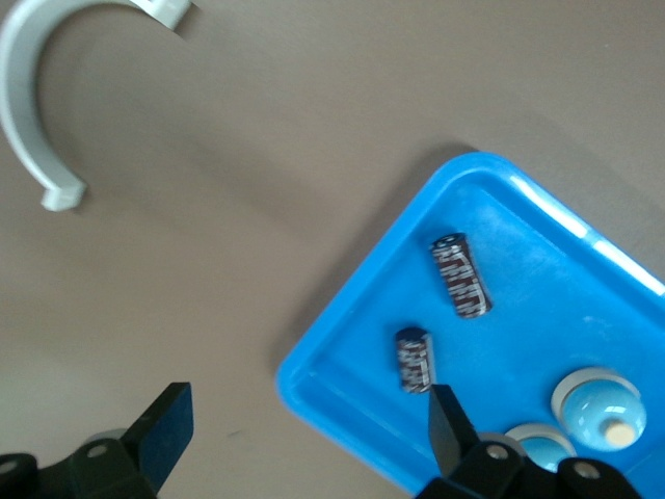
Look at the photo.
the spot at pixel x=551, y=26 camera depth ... 27.2 cm.
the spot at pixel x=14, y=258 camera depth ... 36.8 cm.
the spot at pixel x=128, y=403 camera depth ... 40.0 cm.
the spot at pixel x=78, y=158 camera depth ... 33.5 cm.
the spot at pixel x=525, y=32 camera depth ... 27.5 cm.
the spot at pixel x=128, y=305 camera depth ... 36.8 cm.
